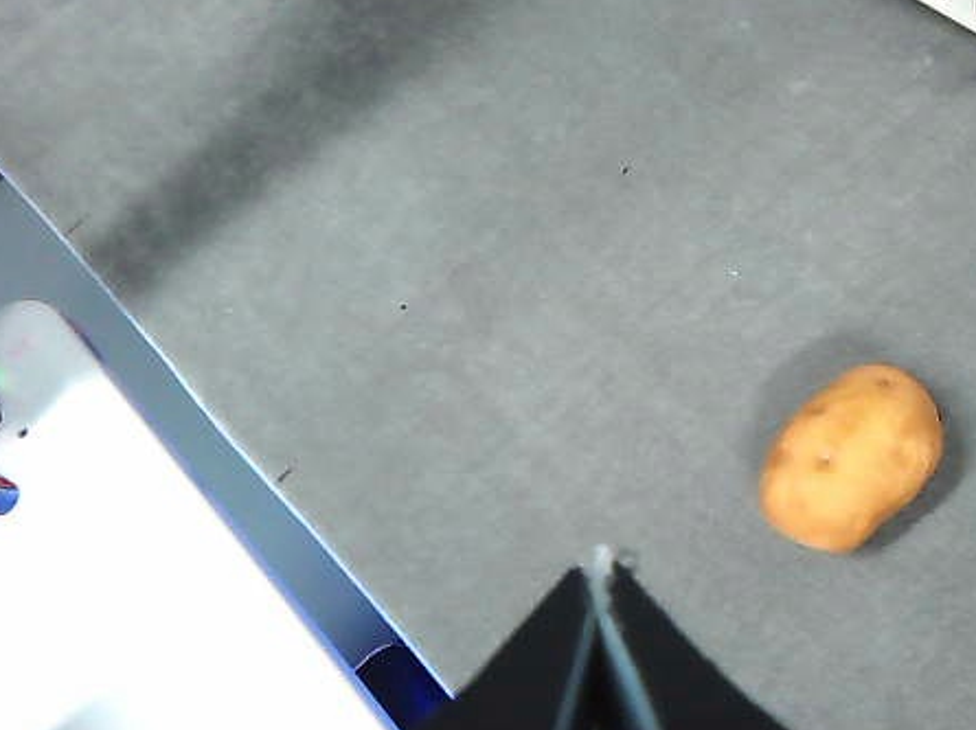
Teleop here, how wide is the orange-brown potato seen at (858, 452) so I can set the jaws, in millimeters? 59 mm.
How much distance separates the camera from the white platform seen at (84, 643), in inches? 19.6 in.
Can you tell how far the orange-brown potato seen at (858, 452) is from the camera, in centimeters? 41.7 cm.
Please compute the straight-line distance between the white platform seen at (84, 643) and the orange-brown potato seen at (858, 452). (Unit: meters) 0.388 m.
